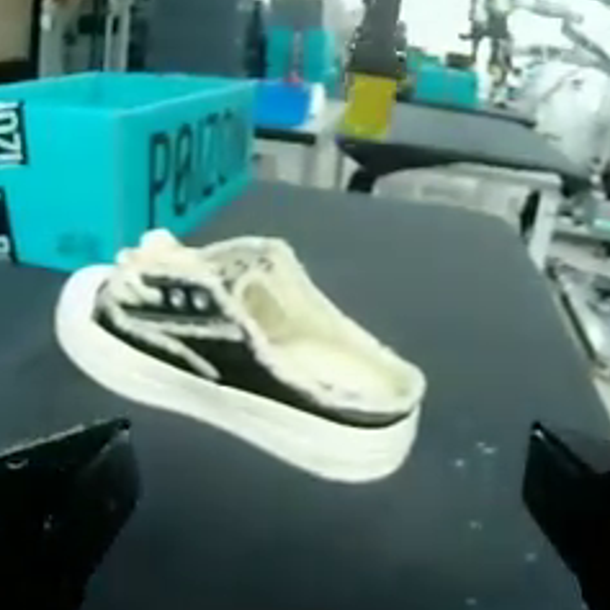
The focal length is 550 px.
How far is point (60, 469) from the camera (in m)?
0.080
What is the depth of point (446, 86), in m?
2.933
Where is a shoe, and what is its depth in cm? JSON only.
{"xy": [220, 335], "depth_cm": 28.1}
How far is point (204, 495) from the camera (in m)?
0.257
